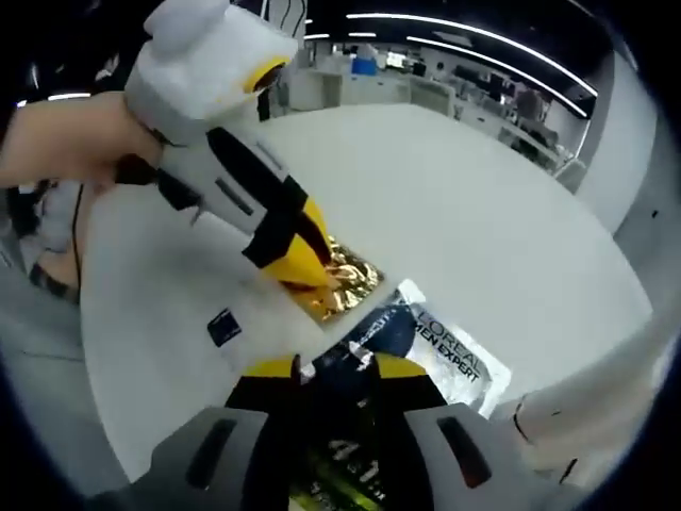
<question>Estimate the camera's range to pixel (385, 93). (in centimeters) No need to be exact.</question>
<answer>192 cm.</answer>
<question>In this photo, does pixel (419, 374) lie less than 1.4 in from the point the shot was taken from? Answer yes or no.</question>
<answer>No.</answer>
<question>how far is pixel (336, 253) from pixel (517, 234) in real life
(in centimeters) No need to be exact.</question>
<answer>25 cm.</answer>
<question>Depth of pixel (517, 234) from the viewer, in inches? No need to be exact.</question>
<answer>9 in.</answer>
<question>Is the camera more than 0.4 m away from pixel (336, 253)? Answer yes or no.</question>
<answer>No.</answer>
